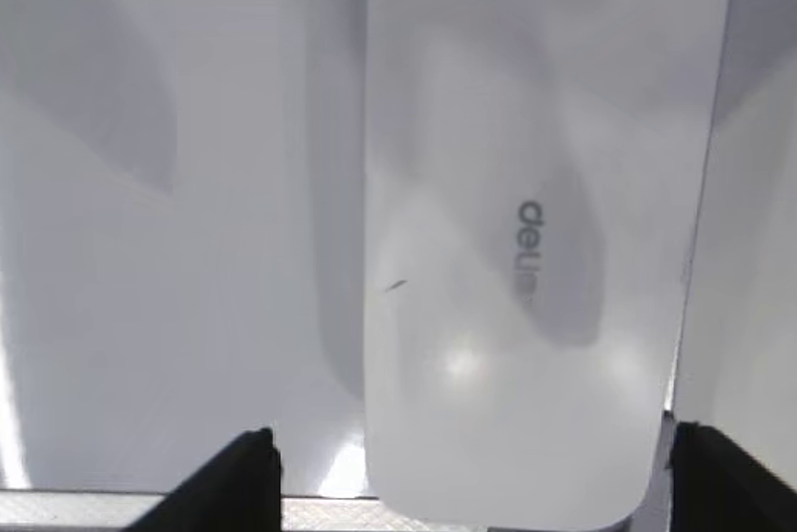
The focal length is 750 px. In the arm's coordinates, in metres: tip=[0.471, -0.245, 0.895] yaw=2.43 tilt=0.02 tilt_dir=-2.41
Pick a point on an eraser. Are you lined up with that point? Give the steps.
Eraser: pixel (531, 253)
Spot straight below the gripper: (470, 363)
Offset right in the picture ≈ 0.012 m
Offset up in the picture ≈ 0.023 m
Picture right, in the arm's axes = (cos(yaw), sin(yaw)) = (cos(2.43), sin(2.43)) = (-0.757, 0.653)
Picture up, in the arm's axes = (-sin(yaw), cos(yaw)) = (-0.653, -0.757)
Move = offset right · picture right + offset up · picture up = 0.012 · (-0.757, 0.653) + 0.023 · (-0.653, -0.757) = (-0.024, -0.010) m
Target = tip + move = (0.471, -0.245) + (-0.024, -0.010) = (0.447, -0.255) m
Length of the move = √((-0.024)² + (-0.010)²) = 0.026 m
Lined up (within 0.02 m)? 0.026 ≥ 0.02, so no
